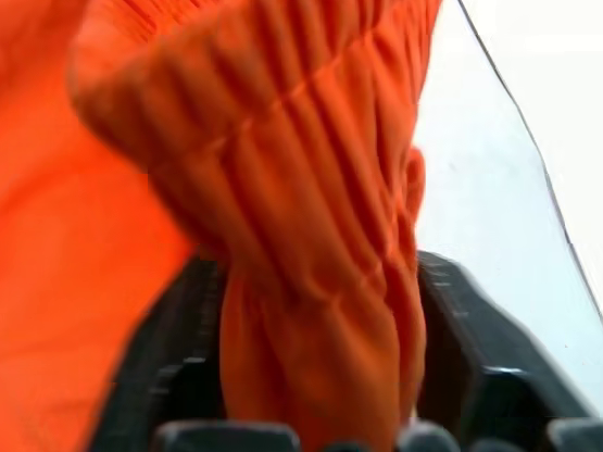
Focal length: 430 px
Seen from the camera, point (163,53) lies at a depth of 7.7 cm.
Measured from the camera, point (273,347) is 6.6 cm away.
Point (394,296) sits 6.7 cm from the camera.
The vector from point (186,274) to point (273,347) has a length of 2.0 cm.
